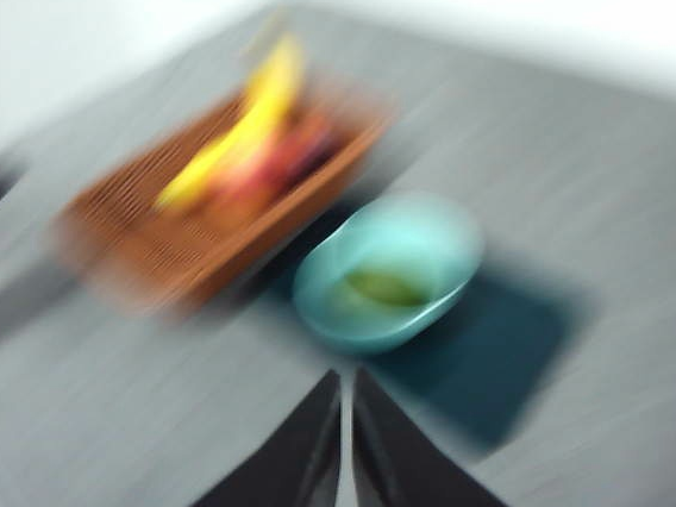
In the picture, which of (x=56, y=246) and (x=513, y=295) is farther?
(x=56, y=246)

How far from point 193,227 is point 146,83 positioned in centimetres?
34.6

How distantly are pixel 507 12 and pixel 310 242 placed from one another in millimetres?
463

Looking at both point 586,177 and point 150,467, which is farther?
point 586,177

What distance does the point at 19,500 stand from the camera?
1.287 ft

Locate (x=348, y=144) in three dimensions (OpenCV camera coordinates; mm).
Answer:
(11, -115, 564)

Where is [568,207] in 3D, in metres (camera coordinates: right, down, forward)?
(0.232, -0.046, 0.539)

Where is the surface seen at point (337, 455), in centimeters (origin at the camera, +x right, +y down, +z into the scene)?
(0.0, 4.1, 10.9)

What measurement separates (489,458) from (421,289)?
13.7cm

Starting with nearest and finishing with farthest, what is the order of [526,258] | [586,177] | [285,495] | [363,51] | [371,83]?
[285,495], [526,258], [586,177], [371,83], [363,51]

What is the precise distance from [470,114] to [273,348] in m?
0.394

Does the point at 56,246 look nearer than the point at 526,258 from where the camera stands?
No

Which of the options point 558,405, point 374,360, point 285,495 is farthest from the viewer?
point 374,360

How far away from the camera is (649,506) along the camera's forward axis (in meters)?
0.344

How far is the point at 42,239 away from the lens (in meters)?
0.590

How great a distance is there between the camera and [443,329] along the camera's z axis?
1.479 ft

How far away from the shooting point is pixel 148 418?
0.427m

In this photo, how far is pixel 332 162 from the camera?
1.791 feet

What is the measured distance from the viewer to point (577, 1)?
67.6cm

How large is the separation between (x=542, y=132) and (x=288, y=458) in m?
0.621

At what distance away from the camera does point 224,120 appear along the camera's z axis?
24.09 inches

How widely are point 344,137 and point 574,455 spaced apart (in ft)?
1.202

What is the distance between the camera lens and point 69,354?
481 millimetres
